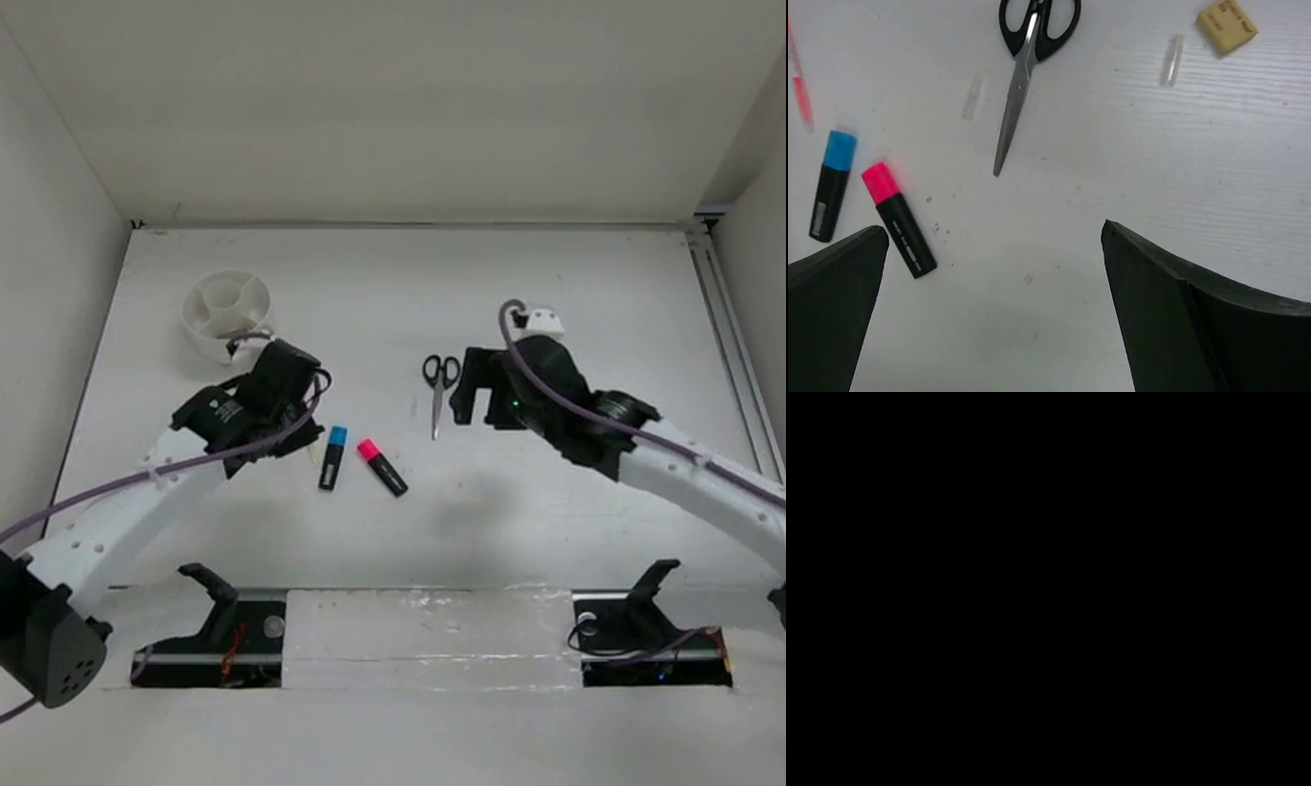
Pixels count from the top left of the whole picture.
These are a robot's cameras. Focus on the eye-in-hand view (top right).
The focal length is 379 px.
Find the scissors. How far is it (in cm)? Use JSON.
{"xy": [1026, 47], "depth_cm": 29.3}
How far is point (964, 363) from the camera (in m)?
0.319
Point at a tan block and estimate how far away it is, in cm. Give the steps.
Location: (1227, 24)
Opposite edges: (1211, 3), (1239, 46)
Span in the image = sqrt((1239 - 1211)^2 + (46 - 3)^2) = 51 px
Actual span: about 3.4 cm
Distance = focal length * actual span / span in the image = 379 * 3.4 / 51 = 25.3 cm
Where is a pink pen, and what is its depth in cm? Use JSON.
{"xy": [793, 60], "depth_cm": 36.7}
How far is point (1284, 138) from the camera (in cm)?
24.5
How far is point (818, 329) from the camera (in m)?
0.096
